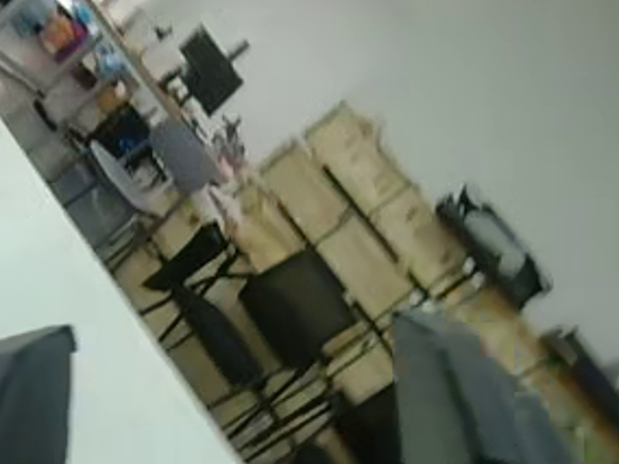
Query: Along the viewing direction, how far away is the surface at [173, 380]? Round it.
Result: It's roughly 2 feet from the lens.
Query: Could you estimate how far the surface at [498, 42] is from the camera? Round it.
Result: Looks like 12 feet.
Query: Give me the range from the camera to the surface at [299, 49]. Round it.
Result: Close to 15 feet.
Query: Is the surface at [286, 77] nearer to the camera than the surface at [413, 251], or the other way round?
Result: It looks like the surface at [413, 251] is nearer.
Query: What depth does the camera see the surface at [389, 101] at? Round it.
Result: I'd say 12 feet.
